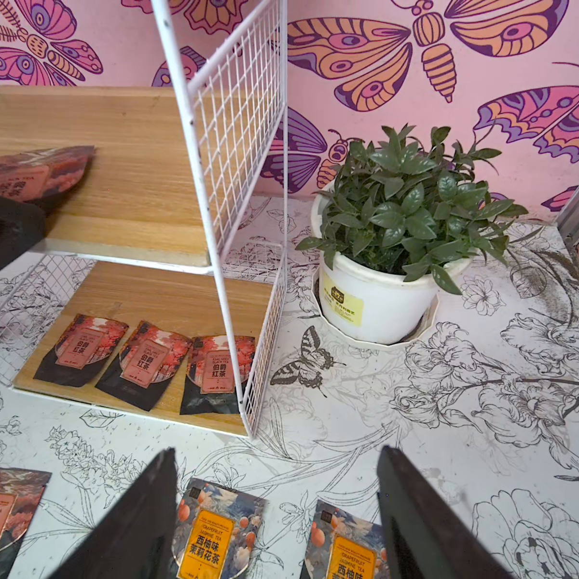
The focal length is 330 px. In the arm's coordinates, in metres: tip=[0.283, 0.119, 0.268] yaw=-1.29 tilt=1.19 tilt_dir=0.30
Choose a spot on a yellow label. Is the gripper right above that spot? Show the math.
Yellow label: pixel (346, 300)
Going straight down, the gripper lands at: (289, 555)
Gap right in the image ~ 0.067 m
Gap up in the image ~ 0.200 m
Image right, in the arm's axes = (cos(yaw), sin(yaw)) = (cos(-1.29), sin(-1.29)) = (0.277, -0.961)
Image up, in the arm's axes = (-sin(yaw), cos(yaw)) = (0.961, 0.277)
Move = gap right * image right + gap up * image up = 0.067 * (0.277, -0.961) + 0.200 * (0.961, 0.277) = (0.211, -0.009) m
New position = tip + move = (0.283, 0.119) + (0.211, -0.009) = (0.494, 0.110) m
Distance to move = sqrt(0.211**2 + (-0.009)**2) = 0.211 m
Lined up (within 0.02 m)? 0.211 >= 0.02, so no
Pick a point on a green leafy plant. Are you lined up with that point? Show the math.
Green leafy plant: pixel (408, 206)
Going straight down, the gripper lands at: (289, 555)
Gap right in the image ~ 0.100 m
Gap up in the image ~ 0.190 m
Image right, in the arm's axes = (cos(yaw), sin(yaw)) = (cos(-1.29), sin(-1.29)) = (0.277, -0.961)
Image up, in the arm's axes = (-sin(yaw), cos(yaw)) = (0.961, 0.277)
Move = gap right * image right + gap up * image up = 0.100 * (0.277, -0.961) + 0.190 * (0.961, 0.277) = (0.210, -0.043) m
New position = tip + move = (0.283, 0.119) + (0.210, -0.043) = (0.493, 0.076) m
Distance to move = sqrt(0.210**2 + (-0.043)**2) = 0.214 m
Lined up (within 0.02 m)? 0.214 >= 0.02, so no
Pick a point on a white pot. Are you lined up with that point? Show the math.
White pot: pixel (374, 300)
Going straight down, the gripper lands at: (289, 555)
Gap right in the image ~ 0.091 m
Gap up in the image ~ 0.184 m
Image right, in the arm's axes = (cos(yaw), sin(yaw)) = (cos(-1.29), sin(-1.29)) = (0.277, -0.961)
Image up, in the arm's axes = (-sin(yaw), cos(yaw)) = (0.961, 0.277)
Move = gap right * image right + gap up * image up = 0.091 * (0.277, -0.961) + 0.184 * (0.961, 0.277) = (0.202, -0.036) m
New position = tip + move = (0.283, 0.119) + (0.202, -0.036) = (0.485, 0.083) m
Distance to move = sqrt(0.202**2 + (-0.036)**2) = 0.205 m
Lined up (within 0.02 m)? 0.205 >= 0.02, so no
